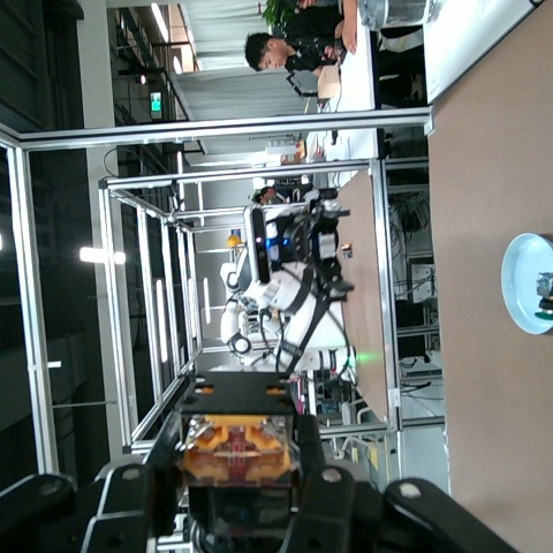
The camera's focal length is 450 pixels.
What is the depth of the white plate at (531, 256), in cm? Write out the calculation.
Actual size: about 17.8 cm
Edges: (535, 234), (535, 333)
Size in the image = 333 - 234 = 99 px
Distance from the camera = focal length * actual size / size in the image = 450 * 17.8 / 99 = 80.9 cm
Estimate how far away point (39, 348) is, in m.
1.260
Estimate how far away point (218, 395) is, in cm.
15.4
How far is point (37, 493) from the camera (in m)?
0.106
